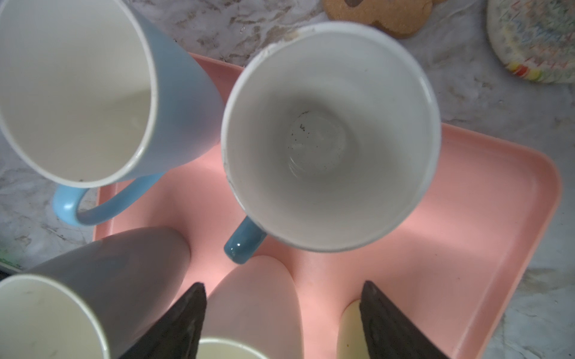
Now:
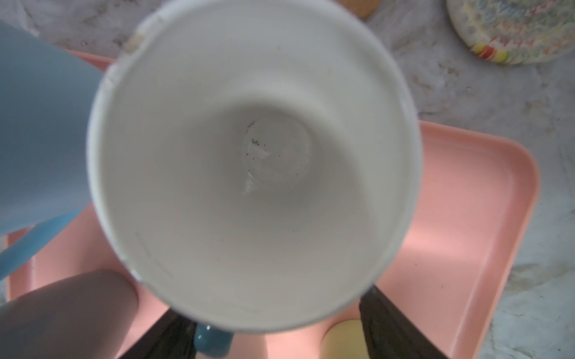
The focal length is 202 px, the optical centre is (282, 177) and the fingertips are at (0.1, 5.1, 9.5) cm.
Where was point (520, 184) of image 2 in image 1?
[542, 193]
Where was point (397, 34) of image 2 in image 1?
[438, 50]
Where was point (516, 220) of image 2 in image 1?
[535, 226]
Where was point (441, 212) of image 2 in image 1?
[464, 210]
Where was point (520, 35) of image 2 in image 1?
[554, 57]
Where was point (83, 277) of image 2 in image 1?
[149, 229]
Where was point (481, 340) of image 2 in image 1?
[490, 333]
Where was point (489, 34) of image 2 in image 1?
[525, 54]
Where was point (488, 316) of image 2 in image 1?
[500, 311]
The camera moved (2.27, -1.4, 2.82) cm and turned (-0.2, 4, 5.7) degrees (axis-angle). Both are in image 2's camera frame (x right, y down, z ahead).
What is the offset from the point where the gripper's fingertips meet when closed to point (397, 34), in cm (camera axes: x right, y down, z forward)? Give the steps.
Match in image 1: (438, 50)
Lens distortion: small
Corrected for the turn = (438, 50) rotated by (0.2, -4, -5.7) degrees = (404, 41)
Disparity in x = 404 − 397 = 7 px, too small to triangulate
Estimated depth ≈ 13.9 cm
Right of the camera ≈ 7.9 cm
Down from the camera ≈ -9.2 cm
From the fingertips = (right, down, depth) − fingertips = (7.9, -9.2, 13.9) − (0.1, 5.1, 9.5) = (7.8, -14.3, 4.4) cm
Would closing now pinch that exact spot? no
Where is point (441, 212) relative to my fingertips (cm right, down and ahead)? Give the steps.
Match in image 1: (464, 210)
Lens distortion: small
Corrected for the turn = (464, 210) rotated by (0.2, -4, -5.7) degrees = (442, 191)
Disparity in y = 191 − 212 = -21 px
Pixels from centre = 191 − 177 = 14 px
Depth = (focal length × move down − pixels from centre × move ahead) / disparity = (202 × (-1.4) − 14 × 2.82) / (-21) = (-282.8 − 39.48) / (-21) = -322.28 / (-21) = 15.3 cm
Right of the camera ≈ 12.0 cm
Down from the camera ≈ 2.4 cm
From the fingertips = (right, down, depth) − fingertips = (12.0, 2.4, 15.3) − (0.1, 5.1, 9.5) = (11.9, -2.7, 5.8) cm
Would closing now pinch that exact spot? no
